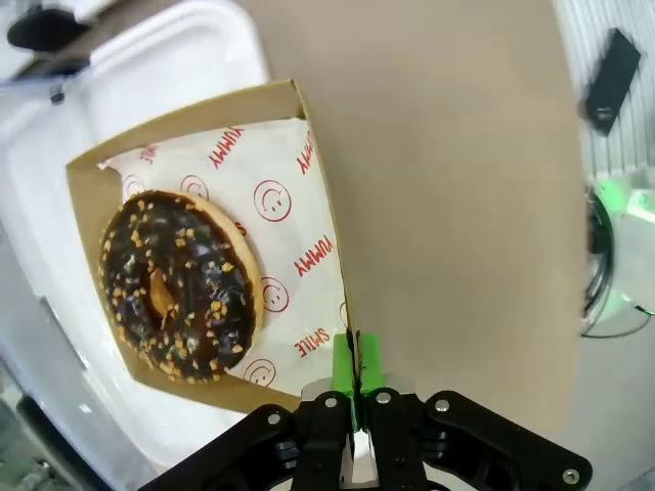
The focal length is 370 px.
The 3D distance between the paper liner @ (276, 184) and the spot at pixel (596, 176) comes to 47.0 cm.
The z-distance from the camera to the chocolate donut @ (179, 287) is 15.0 cm.
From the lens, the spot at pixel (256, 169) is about 14.8 cm away.
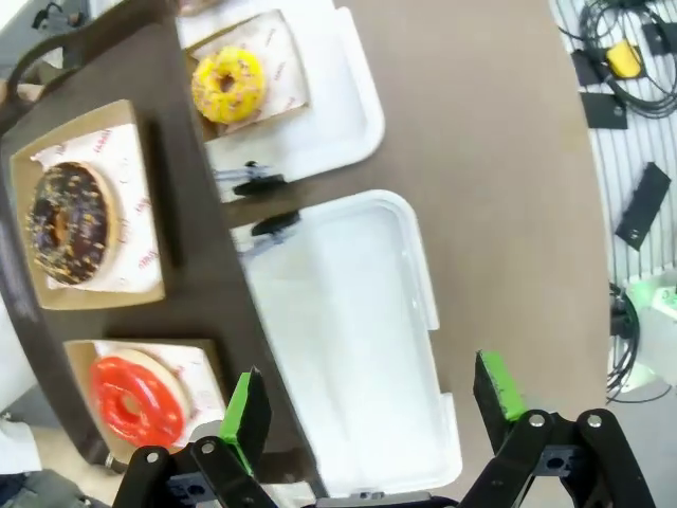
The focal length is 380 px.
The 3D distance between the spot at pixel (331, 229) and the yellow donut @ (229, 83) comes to 21.5 cm.
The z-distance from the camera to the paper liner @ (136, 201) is 22.4 cm.
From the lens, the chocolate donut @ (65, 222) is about 22.1 cm away.
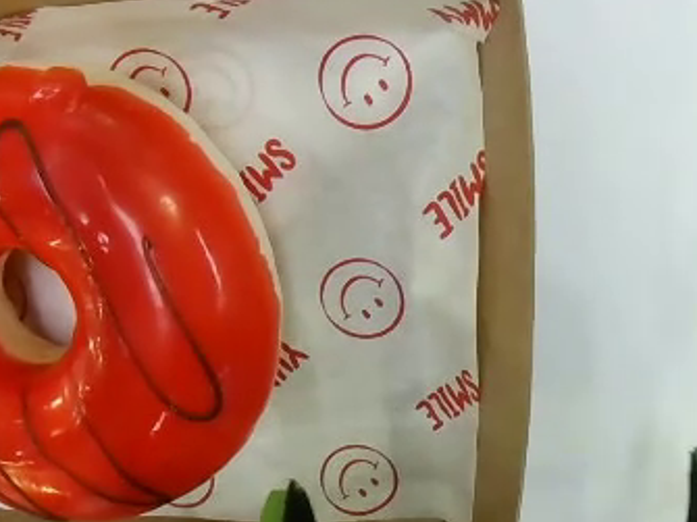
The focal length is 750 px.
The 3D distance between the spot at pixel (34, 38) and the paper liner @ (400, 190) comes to 8.0 cm.
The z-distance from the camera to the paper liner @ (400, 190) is 14.4 cm.
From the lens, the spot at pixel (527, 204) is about 12.6 cm away.
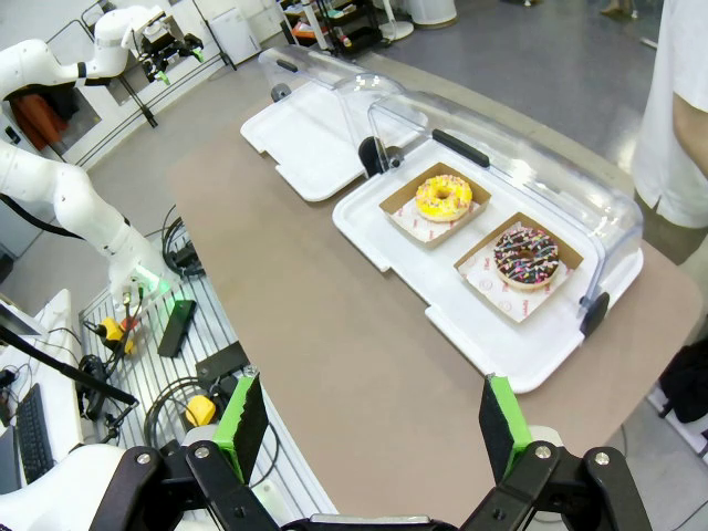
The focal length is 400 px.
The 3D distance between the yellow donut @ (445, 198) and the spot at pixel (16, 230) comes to 437.9 cm.
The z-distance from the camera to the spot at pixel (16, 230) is 305.2 cm.
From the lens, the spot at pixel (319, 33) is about 284.8 cm away.
